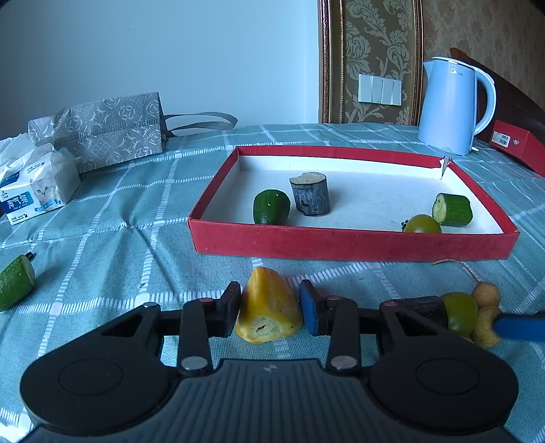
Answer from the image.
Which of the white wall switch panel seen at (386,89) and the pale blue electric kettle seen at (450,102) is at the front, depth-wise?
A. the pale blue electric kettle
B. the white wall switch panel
A
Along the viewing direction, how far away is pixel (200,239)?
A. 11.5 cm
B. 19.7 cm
B
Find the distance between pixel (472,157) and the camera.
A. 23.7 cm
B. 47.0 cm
B
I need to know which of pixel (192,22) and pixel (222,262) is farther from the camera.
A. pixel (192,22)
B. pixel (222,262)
A
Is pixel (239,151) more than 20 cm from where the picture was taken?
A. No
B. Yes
B
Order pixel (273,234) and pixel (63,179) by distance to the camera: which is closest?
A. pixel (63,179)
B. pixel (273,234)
B
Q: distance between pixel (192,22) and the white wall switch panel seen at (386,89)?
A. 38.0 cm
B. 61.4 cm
B
